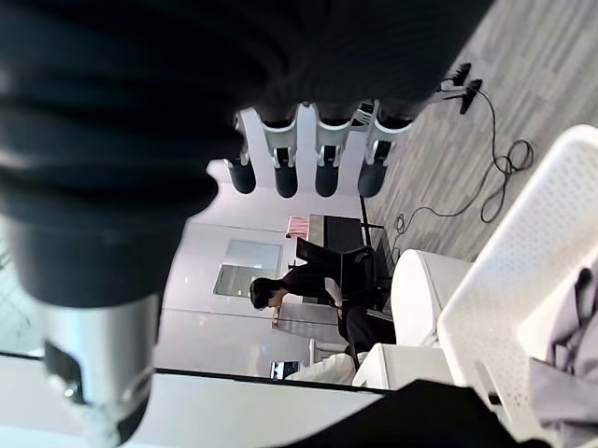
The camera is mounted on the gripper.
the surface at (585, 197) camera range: 37 centimeters
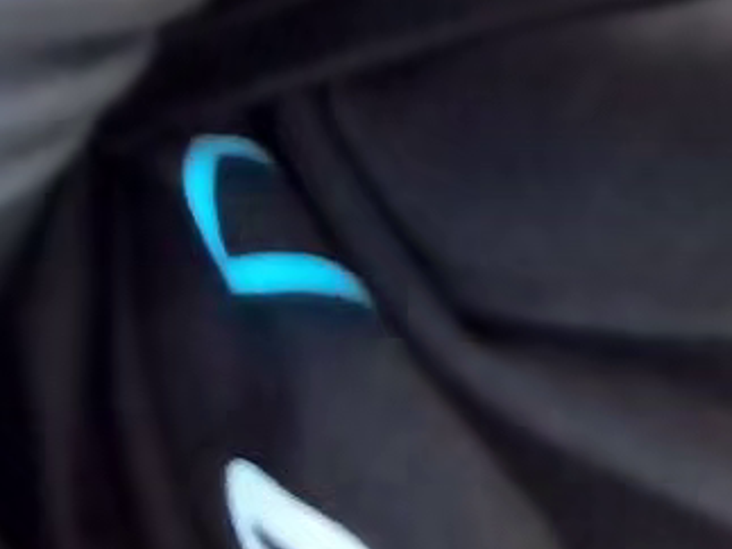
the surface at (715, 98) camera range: 8 centimeters
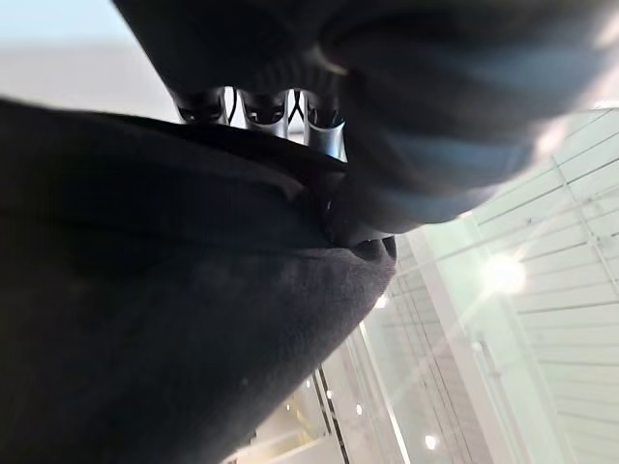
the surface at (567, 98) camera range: 6 centimeters
